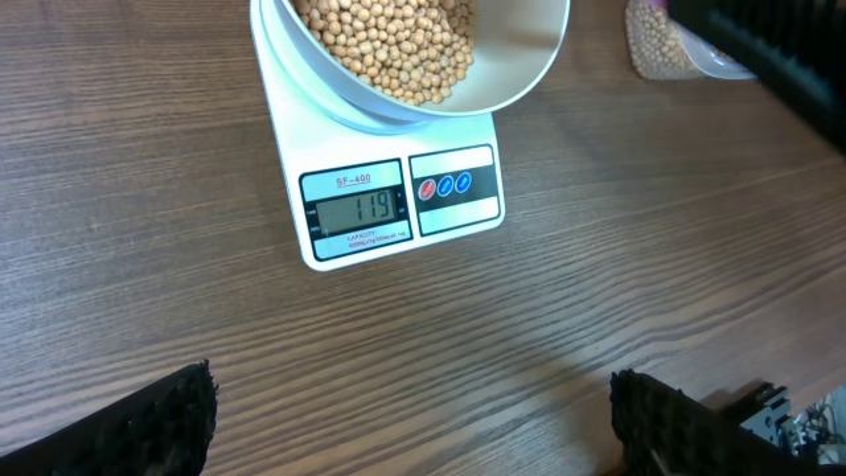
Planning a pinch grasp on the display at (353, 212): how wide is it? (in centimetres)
2.0
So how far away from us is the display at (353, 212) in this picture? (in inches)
10.7
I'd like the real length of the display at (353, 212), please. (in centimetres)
5.1
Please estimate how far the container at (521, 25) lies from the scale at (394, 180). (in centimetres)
12.3
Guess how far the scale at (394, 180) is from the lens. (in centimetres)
28.2
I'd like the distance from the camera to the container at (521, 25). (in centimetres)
26.0
